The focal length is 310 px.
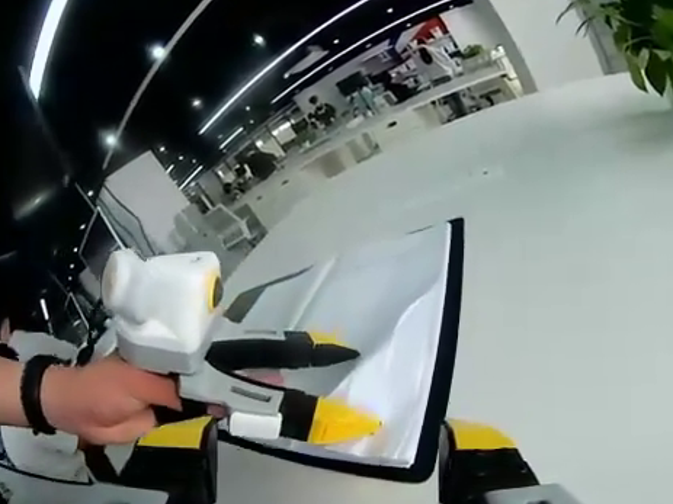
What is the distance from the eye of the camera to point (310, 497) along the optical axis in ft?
0.547

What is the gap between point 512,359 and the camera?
179 millimetres

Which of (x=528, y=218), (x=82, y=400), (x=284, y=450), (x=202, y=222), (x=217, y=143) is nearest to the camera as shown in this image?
(x=82, y=400)

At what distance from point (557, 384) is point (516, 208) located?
0.791 ft

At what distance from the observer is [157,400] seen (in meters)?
0.161

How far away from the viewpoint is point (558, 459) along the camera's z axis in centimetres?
10.4

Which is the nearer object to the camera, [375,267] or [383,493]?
[383,493]

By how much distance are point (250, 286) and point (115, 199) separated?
4.430m

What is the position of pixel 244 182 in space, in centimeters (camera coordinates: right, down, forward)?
(-151.2, -120.1, 491.6)

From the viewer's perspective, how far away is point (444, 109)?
386.5cm

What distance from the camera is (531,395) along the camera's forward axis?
5.84 inches

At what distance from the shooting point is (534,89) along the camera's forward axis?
1.951 m

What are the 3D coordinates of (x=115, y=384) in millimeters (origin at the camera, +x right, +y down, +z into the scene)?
(-148, 84, 152)

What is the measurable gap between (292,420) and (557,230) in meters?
0.295

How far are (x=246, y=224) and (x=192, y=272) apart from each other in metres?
3.287

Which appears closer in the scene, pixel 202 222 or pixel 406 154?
pixel 406 154

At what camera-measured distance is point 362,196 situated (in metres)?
0.721

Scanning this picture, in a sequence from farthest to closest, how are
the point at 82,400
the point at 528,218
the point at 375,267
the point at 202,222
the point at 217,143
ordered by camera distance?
the point at 217,143
the point at 202,222
the point at 375,267
the point at 528,218
the point at 82,400

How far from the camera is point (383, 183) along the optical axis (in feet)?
2.362

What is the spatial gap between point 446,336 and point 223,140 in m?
5.585

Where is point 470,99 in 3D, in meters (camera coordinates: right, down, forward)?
(1.856, -2.178, 3.624)

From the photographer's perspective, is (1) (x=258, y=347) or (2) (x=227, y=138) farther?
(2) (x=227, y=138)

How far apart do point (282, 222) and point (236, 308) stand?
47.9 cm
